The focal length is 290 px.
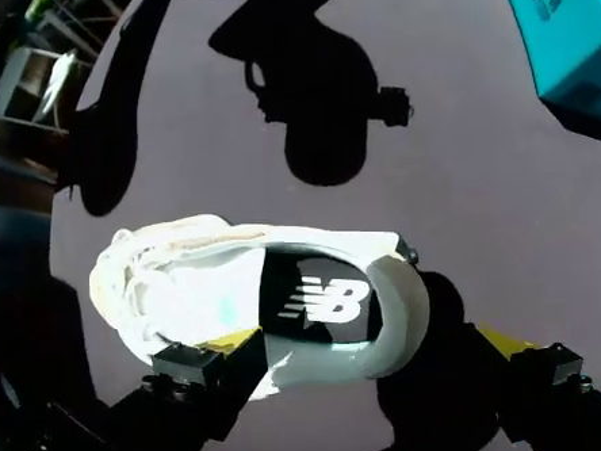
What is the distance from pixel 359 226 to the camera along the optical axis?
222 mm

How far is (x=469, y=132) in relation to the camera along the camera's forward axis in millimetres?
211

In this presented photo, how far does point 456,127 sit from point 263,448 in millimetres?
359

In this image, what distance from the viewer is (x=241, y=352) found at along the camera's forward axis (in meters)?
0.089

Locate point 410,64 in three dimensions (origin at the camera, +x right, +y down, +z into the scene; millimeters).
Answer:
(97, -157, 228)

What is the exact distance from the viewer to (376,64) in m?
0.235

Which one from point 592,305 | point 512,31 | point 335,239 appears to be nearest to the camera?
point 335,239

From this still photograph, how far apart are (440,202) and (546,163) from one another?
0.124 metres

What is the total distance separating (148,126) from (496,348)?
35.7cm

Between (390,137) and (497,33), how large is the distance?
202mm

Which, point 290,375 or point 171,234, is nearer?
point 290,375

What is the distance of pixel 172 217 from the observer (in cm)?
26.1

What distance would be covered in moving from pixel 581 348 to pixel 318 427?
0.908 feet

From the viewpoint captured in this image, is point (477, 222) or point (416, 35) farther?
point (416, 35)

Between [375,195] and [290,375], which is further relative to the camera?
[375,195]

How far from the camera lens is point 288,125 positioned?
0.245 m

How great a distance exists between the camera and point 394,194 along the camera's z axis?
219 mm

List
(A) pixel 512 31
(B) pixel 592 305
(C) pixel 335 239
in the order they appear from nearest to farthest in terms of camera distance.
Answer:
1. (C) pixel 335 239
2. (B) pixel 592 305
3. (A) pixel 512 31

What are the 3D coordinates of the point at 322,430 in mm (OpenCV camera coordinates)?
(9, 184, 211)

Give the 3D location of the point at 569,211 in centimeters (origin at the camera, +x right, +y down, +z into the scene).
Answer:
(25.0, -1.4, 18.1)

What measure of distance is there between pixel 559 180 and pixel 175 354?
0.314 meters

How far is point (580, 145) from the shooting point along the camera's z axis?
181mm

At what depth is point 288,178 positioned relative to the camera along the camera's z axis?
239 millimetres
